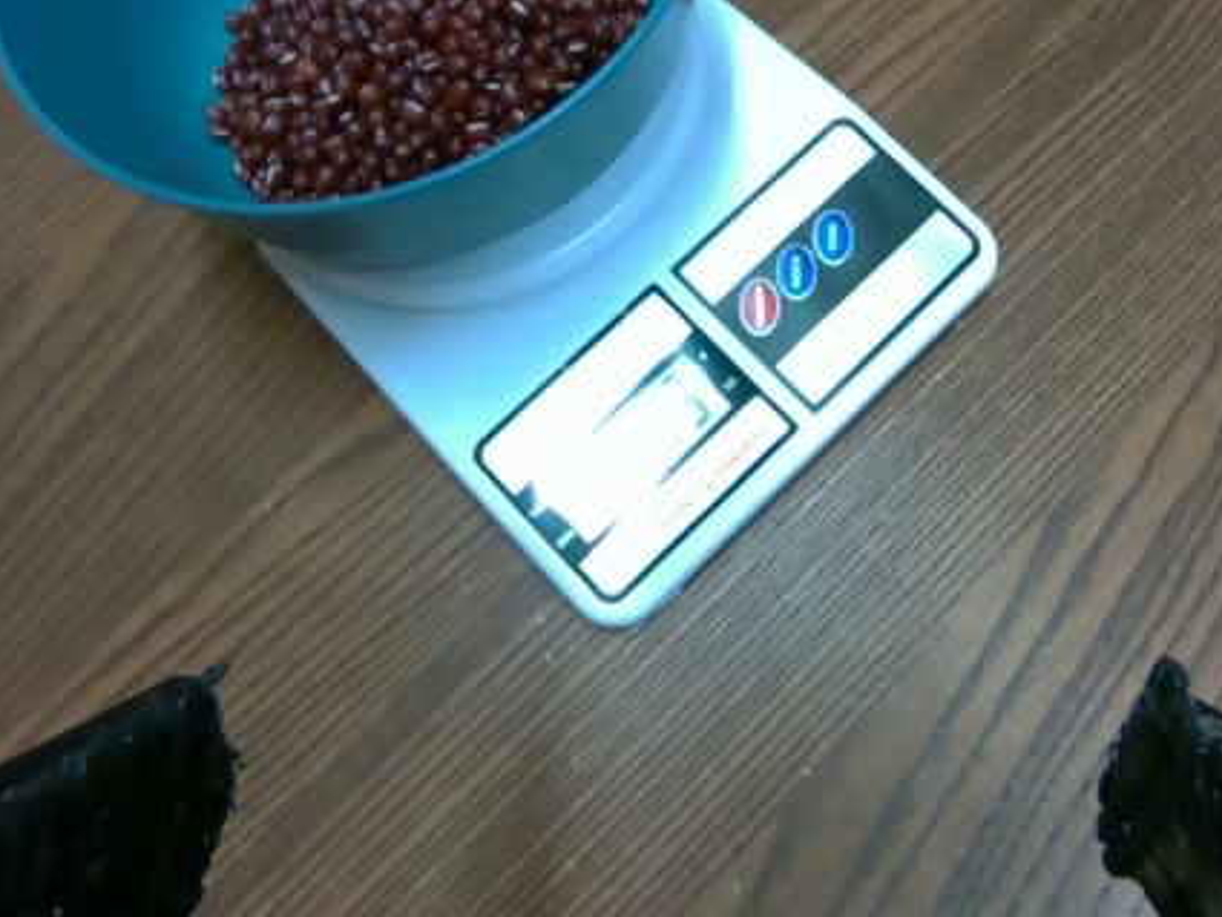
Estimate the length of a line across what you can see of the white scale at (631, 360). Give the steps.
True size ~ 15.2 cm
Edge pixels: (437, 452), (836, 87)
Size in pixels = sqrt((836 - 437)**2 + (452 - 87)**2) = 541 px
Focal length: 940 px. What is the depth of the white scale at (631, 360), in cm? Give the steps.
Distance = focal length * true size / size in pixels = 940 * 15.2 / 541 = 26.4 cm
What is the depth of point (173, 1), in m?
0.253
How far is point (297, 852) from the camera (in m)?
0.242
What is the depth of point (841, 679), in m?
0.242
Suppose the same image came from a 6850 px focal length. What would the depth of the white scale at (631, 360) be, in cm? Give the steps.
Distance = focal length * true size / size in pixels = 6850 * 15.2 / 541 = 192.5 cm
